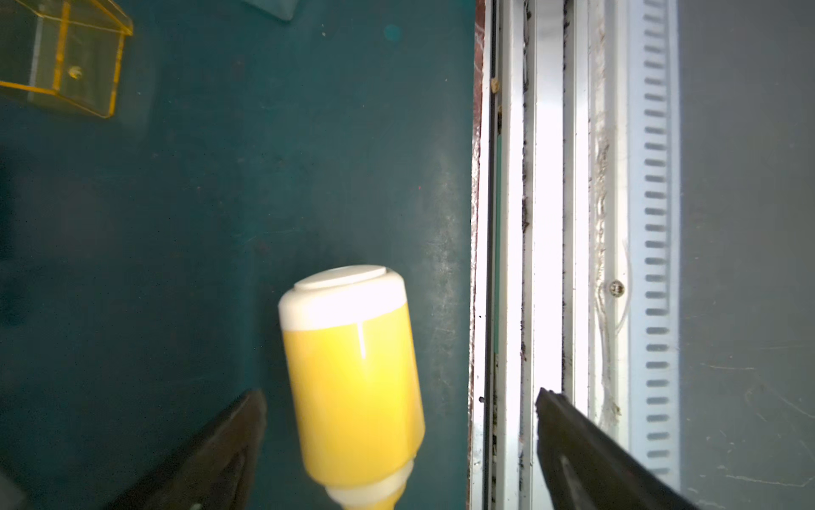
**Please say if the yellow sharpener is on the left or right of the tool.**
left

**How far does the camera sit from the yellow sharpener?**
9 cm

